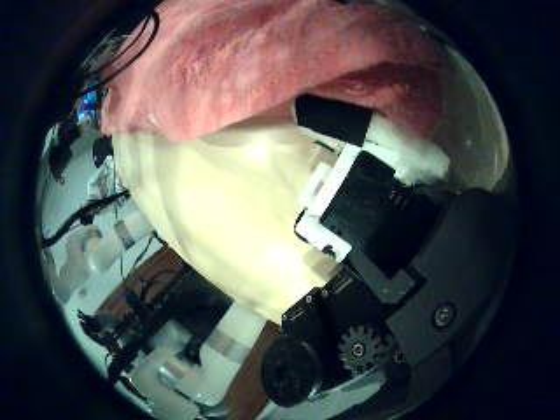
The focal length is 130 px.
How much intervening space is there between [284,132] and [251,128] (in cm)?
1.9

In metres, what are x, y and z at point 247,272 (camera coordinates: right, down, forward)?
(-0.032, 0.075, 0.140)

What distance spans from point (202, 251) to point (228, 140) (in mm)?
165

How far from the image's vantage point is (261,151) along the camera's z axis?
0.217 ft

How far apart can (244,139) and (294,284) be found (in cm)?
12.6

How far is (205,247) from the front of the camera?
15.8 cm

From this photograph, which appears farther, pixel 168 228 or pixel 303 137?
pixel 168 228

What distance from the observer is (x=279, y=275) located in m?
0.116

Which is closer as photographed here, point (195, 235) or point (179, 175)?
point (179, 175)

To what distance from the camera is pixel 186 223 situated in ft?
0.492

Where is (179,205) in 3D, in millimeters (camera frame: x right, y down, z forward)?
(-116, -1, 137)

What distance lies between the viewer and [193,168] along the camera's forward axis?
95mm

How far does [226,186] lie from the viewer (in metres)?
0.088

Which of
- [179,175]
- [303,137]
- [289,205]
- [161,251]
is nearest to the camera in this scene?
[303,137]

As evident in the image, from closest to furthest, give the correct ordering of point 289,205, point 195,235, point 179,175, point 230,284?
1. point 289,205
2. point 179,175
3. point 195,235
4. point 230,284

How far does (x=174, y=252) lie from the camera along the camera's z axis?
138.2 cm

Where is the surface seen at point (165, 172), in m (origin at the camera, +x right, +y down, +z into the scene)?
(-0.125, -0.039, 0.119)

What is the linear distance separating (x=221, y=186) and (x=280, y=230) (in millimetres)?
52

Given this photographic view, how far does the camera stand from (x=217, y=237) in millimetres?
128

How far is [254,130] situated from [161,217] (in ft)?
0.833

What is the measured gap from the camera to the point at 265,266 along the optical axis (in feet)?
0.387

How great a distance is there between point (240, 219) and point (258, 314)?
26.7cm

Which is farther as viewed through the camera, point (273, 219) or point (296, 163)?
point (273, 219)
